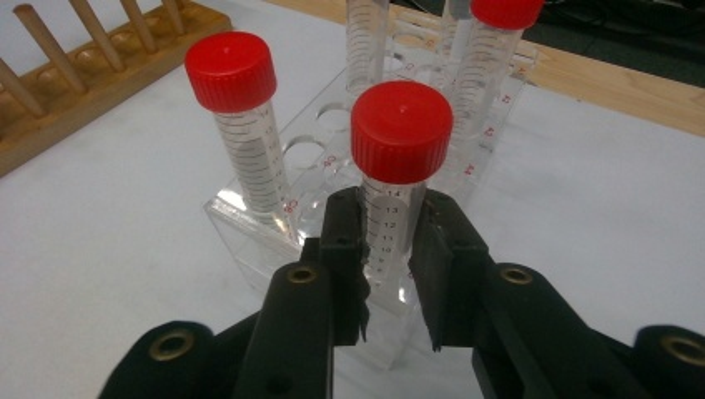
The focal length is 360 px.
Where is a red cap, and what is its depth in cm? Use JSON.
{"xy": [403, 113], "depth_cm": 5.9}
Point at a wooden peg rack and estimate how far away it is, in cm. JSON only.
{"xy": [50, 107], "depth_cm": 24.6}
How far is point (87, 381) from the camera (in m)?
0.160
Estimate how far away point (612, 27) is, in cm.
145.4
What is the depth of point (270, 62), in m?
0.089
